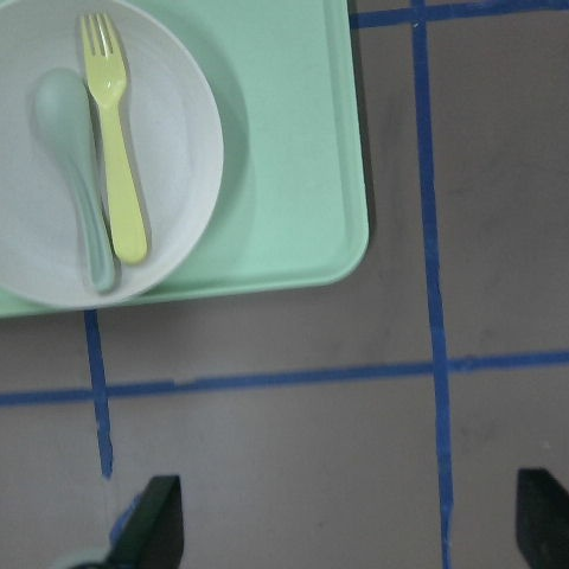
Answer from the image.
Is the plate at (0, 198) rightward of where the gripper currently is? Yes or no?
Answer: no
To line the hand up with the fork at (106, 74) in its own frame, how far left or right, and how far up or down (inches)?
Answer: left by 6; up by 7
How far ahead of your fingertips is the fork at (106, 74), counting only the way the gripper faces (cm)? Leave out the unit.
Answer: 22
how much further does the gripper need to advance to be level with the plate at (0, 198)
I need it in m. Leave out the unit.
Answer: 0.23
